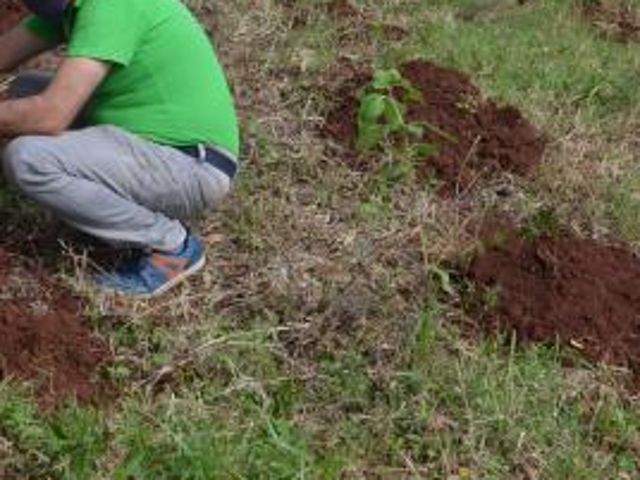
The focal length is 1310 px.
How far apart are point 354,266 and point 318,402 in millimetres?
603

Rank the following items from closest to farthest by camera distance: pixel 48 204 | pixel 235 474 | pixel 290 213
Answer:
pixel 235 474, pixel 48 204, pixel 290 213

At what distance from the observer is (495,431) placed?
3.26 meters

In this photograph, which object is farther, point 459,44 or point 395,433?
point 459,44

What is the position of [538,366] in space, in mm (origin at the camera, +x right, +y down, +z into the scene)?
(566, 324, 3450)

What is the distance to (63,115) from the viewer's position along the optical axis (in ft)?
11.1

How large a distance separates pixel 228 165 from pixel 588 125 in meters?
1.72

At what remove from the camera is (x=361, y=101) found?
4463 millimetres

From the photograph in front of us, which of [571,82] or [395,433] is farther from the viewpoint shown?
[571,82]

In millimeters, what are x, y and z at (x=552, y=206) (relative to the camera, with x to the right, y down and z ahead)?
(749, -109, 4235)

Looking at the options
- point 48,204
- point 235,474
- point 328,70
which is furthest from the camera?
point 328,70

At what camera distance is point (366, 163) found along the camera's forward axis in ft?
14.4

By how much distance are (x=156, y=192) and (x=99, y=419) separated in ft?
2.54

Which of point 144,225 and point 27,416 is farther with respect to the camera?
point 144,225

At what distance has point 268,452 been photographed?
3046 millimetres

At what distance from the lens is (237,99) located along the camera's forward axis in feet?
15.6

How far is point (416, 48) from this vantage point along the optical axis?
5.39 m

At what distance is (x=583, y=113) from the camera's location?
4.94 metres

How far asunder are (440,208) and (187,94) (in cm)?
97

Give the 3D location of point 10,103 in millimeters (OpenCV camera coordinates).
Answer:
(-806, -355, 3411)

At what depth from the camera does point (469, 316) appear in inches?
144

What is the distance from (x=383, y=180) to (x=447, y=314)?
2.44 feet

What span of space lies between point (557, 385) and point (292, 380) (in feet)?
2.23
